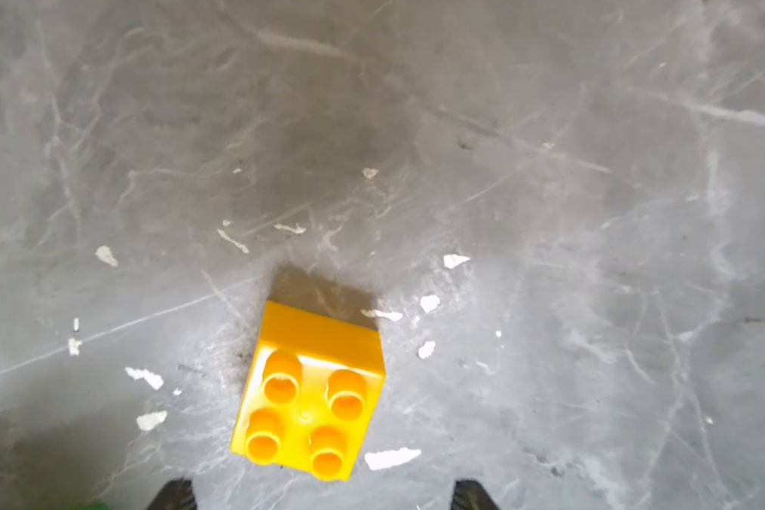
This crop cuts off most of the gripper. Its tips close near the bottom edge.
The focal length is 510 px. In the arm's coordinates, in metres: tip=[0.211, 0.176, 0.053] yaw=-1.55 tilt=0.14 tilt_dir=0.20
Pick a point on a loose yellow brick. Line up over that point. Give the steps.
Loose yellow brick: pixel (308, 390)
Going straight down, the gripper lands at: (320, 395)
Offset right in the image: about -0.003 m
Offset up in the image: about 0.001 m
Image right, in the arm's axes = (cos(yaw), sin(yaw)) = (cos(-1.55), sin(-1.55)) = (0.021, -1.000)
Image up, in the arm's axes = (-sin(yaw), cos(yaw)) = (1.000, 0.021)
Move = offset right * image right + offset up * image up = -0.003 * (0.021, -1.000) + 0.001 * (1.000, 0.021) = (0.001, 0.003) m
New position = tip + move = (0.211, 0.176) + (0.001, 0.003) = (0.212, 0.179) m
Distance to move = sqrt(0.001^2 + 0.003^2) = 0.003 m
Already lined up (within 0.02 m)? 0.003 < 0.02, so yes
